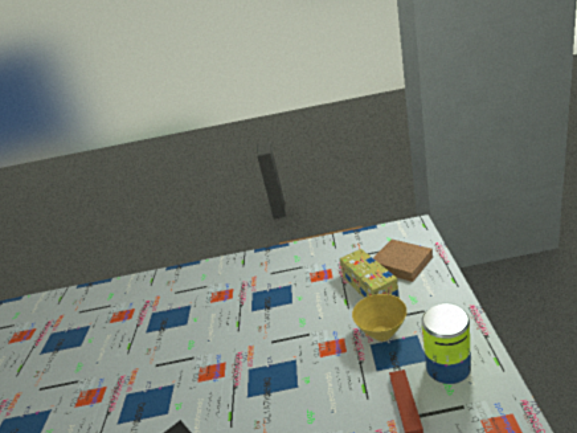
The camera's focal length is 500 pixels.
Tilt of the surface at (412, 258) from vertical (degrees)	89°
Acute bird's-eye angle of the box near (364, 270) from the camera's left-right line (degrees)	66°
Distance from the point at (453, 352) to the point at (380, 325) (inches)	8in
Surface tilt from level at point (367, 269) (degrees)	0°
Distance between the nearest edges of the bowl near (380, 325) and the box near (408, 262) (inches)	4in
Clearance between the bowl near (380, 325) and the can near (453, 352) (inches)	2in
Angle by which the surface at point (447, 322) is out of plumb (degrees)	90°
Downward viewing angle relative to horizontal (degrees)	29°
